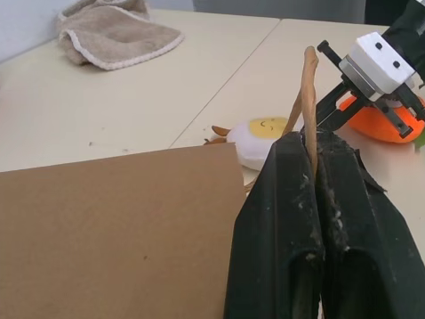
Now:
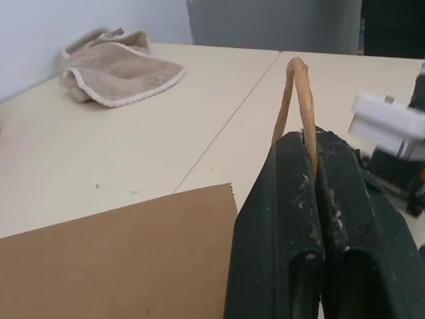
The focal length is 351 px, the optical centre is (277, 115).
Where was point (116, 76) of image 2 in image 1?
[113, 39]
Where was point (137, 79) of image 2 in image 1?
[134, 43]
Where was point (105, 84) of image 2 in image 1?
[102, 46]
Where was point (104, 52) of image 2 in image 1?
[101, 15]
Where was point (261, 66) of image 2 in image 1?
[261, 32]
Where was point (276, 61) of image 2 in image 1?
[275, 29]
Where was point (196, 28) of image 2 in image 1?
out of view
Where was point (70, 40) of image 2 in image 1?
[67, 3]
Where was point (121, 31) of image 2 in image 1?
out of view
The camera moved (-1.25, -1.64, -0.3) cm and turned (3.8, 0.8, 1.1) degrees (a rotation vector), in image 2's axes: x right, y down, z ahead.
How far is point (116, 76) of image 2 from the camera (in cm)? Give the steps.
Same point in image 1: (113, 39)
Lens distortion: small
Corrected for the turn = (113, 39) rotated by (-3.8, -0.8, -1.1) degrees = (108, 66)
Shift in y = 66 − 76 = -10 px
Pixels from centre = 66 − 115 = -49 px
Depth = (focal length × move down − pixels from centre × move ahead) / shift = (351 × (-1.64) − (-49) × (-0.3)) / (-10) = (-575.64 − 14.7) / (-10) = -590.34 / (-10) = 59.0 cm
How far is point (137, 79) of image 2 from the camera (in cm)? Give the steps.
Same point in image 1: (134, 43)
Lens distortion: small
Corrected for the turn = (134, 43) rotated by (-3.8, -0.8, -1.1) degrees = (129, 69)
Shift in y = 69 − 79 = -10 px
Pixels from centre = 69 − 115 = -46 px
Depth = (focal length × move down − pixels from centre × move ahead) / shift = (351 × (-1.64) − (-46) × (-0.3)) / (-10) = (-575.64 − 13.8) / (-10) = -589.44 / (-10) = 58.9 cm
